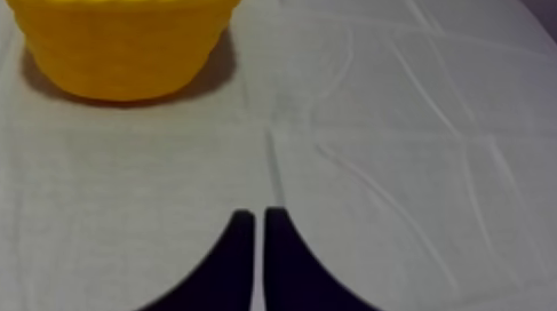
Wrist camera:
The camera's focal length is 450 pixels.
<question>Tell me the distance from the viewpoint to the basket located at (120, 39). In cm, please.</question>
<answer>25.9cm</answer>
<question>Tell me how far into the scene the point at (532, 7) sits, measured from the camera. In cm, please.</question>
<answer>73.8cm</answer>
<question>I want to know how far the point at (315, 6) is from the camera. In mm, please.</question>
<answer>454mm</answer>
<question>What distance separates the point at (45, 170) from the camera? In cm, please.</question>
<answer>26.4cm</answer>
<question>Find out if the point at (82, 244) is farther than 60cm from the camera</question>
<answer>No</answer>
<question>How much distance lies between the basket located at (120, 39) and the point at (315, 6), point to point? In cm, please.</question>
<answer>25.4cm</answer>
